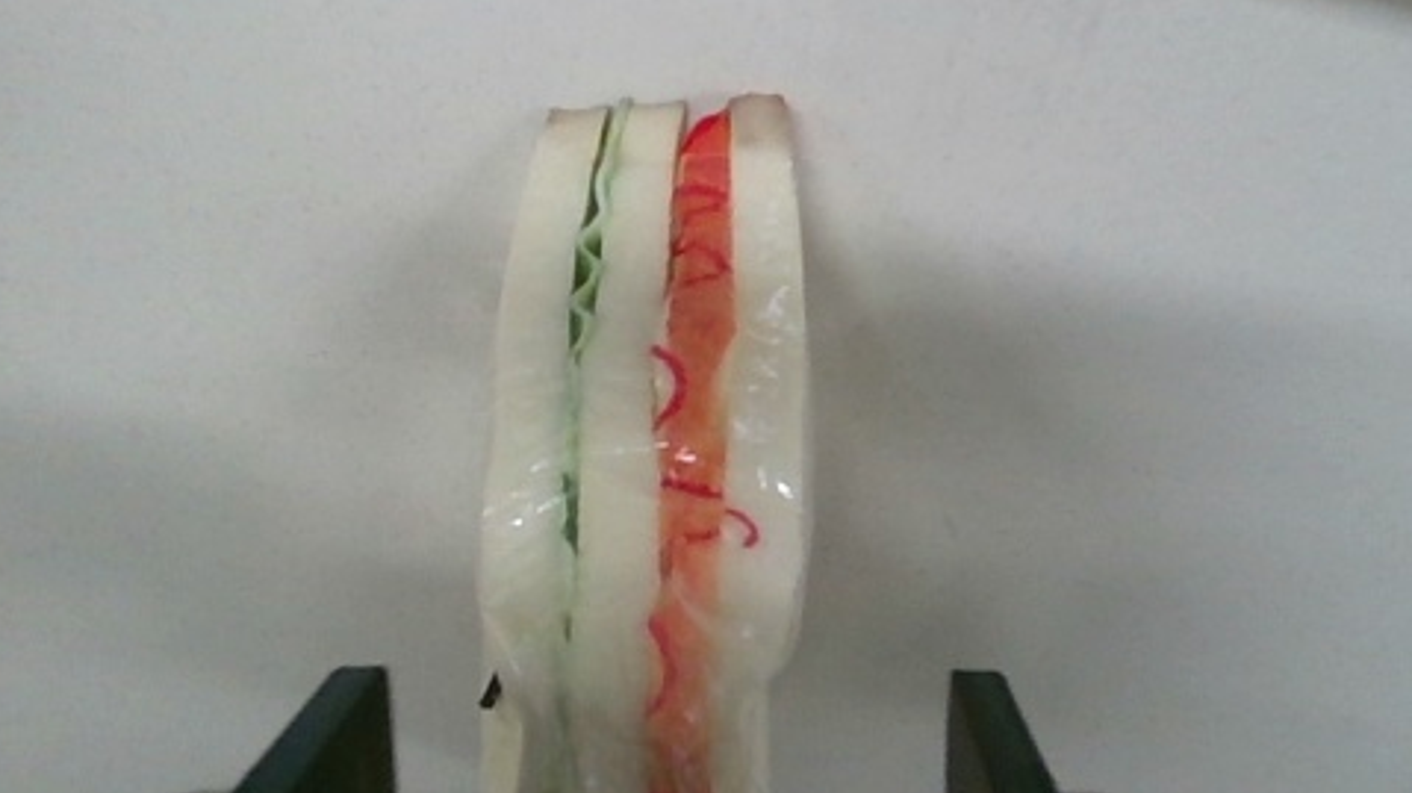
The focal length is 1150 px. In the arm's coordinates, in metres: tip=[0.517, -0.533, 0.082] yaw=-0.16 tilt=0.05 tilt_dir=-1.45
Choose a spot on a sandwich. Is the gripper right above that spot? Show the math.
Sandwich: at (652, 558)
Where the gripper would land: (677, 702)
Error right in the image: about -0.004 m
Error up in the image: about 0.022 m
Image right, in the arm's axes = (cos(yaw), sin(yaw)) = (cos(-0.16), sin(-0.16)) = (0.987, -0.159)
Image up, in the arm's axes = (-sin(yaw), cos(yaw)) = (0.159, 0.987)
Move = error right * image right + error up * image up = -0.004 * (0.987, -0.159) + 0.022 * (0.159, 0.987) = (0.000, 0.022) m
Target = tip + move = (0.517, -0.533) + (0.000, 0.022) = (0.517, -0.511) m
Distance to move = sqrt(0.000^2 + 0.022^2) = 0.022 m
Lined up (within 0.02 m)? 0.022 >= 0.02, so no
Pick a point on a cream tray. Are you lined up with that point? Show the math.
Cream tray: at (169, 201)
Where the gripper would land: (677, 702)
Error right in the image: about -0.102 m
Error up in the image: about 0.066 m
Image right, in the arm's axes = (cos(yaw), sin(yaw)) = (cos(-0.16), sin(-0.16)) = (0.987, -0.159)
Image up, in the arm's axes = (-sin(yaw), cos(yaw)) = (0.159, 0.987)
Move = error right * image right + error up * image up = -0.102 * (0.987, -0.159) + 0.066 * (0.159, 0.987) = (-0.090, 0.081) m
Target = tip + move = (0.517, -0.533) + (-0.090, 0.081) = (0.427, -0.452) m
Distance to move = sqrt((-0.090)^2 + 0.081^2) = 0.121 m
Lined up (within 0.02 m)? 0.121 >= 0.02, so no
